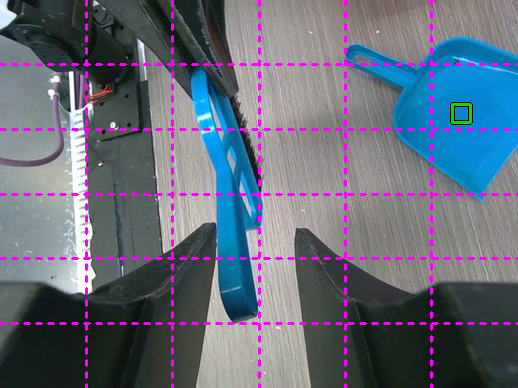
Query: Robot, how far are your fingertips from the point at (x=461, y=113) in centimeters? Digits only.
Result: 27.1
